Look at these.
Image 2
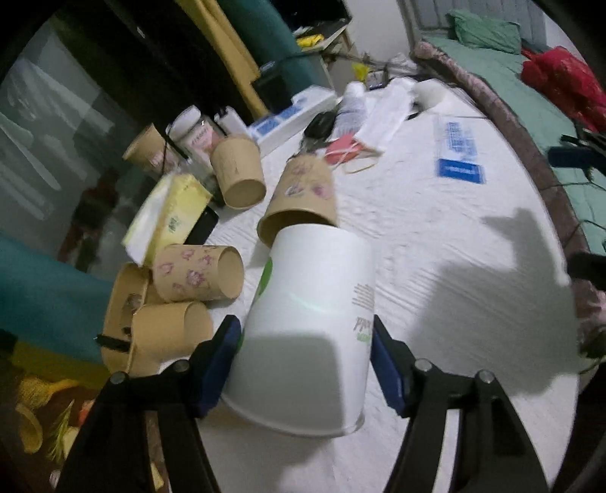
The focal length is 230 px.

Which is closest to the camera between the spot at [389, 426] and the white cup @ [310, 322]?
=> white cup @ [310, 322]
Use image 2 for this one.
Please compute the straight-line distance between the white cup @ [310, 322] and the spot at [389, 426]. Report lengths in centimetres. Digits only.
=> 14.4
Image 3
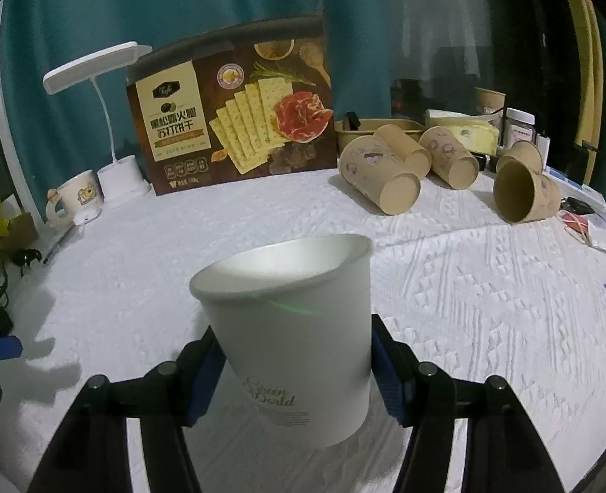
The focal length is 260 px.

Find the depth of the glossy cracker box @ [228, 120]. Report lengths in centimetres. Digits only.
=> 35.0
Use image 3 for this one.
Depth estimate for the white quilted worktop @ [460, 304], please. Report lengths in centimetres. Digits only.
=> 16.4
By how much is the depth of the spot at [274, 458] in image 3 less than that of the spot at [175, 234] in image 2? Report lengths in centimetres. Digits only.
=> 15.9
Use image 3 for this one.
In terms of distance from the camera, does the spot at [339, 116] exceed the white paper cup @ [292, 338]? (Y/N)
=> Y
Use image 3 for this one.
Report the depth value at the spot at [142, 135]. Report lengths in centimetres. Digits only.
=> 34.8
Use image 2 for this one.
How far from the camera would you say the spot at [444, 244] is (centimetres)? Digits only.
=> 18.2
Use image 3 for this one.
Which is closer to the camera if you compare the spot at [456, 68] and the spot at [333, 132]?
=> spot at [333, 132]
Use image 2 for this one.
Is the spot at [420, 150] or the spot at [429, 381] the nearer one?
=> spot at [429, 381]
